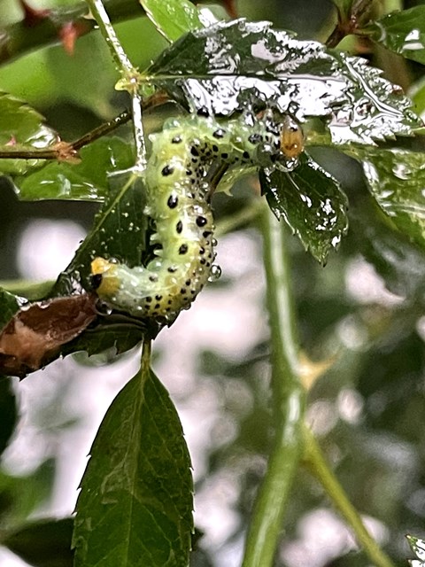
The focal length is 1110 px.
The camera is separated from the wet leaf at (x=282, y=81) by 2.7 inches.
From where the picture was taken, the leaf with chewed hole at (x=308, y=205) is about 2.8 inches away.
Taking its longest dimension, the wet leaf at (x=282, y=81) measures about 0.7 inches.
